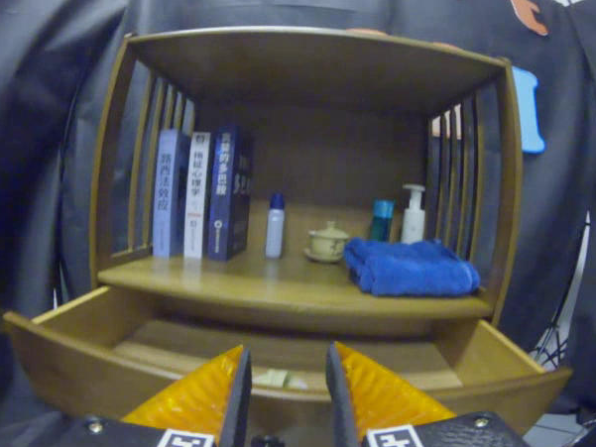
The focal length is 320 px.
- distant one of pixel 384,446, pixel 178,54: pixel 178,54
- proximity winner pixel 430,29 vs pixel 374,252: pixel 374,252
- less depth (pixel 382,254 vs pixel 412,30): pixel 382,254
- depth of pixel 448,268 (cm): 43.2
- Euclidean pixel 412,30–pixel 382,254 (cm): 79.0
